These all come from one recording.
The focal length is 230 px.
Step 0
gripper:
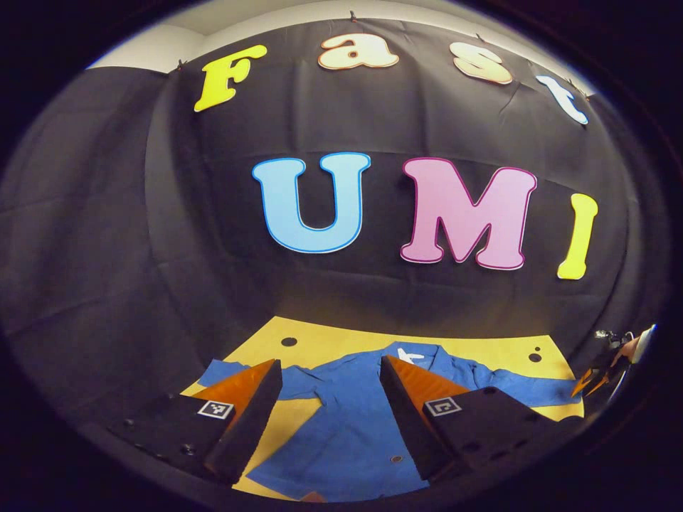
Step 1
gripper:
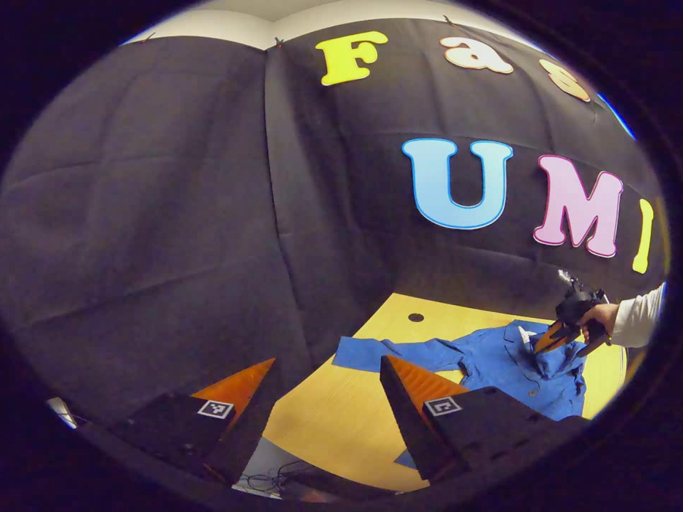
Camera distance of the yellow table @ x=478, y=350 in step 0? Estimated at 57.7 centimeters.
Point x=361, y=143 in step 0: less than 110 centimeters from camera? yep
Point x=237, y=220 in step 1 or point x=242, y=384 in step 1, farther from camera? Point x=237, y=220 in step 1 is farther.
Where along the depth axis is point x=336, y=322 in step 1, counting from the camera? Depth: 96.4 centimeters.
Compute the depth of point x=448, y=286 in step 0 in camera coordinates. 57.5 centimeters, roughly.
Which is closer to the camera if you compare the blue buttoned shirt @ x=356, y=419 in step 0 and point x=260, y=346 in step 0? That's the blue buttoned shirt @ x=356, y=419 in step 0.
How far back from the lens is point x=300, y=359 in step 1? Roughly 85.1 centimeters from the viewpoint.
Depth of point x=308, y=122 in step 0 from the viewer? Approximately 49.4 centimeters.
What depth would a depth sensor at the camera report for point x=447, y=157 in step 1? About 54.7 centimeters.
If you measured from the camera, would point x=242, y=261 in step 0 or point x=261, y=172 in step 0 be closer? Point x=261, y=172 in step 0 is the nearer one.
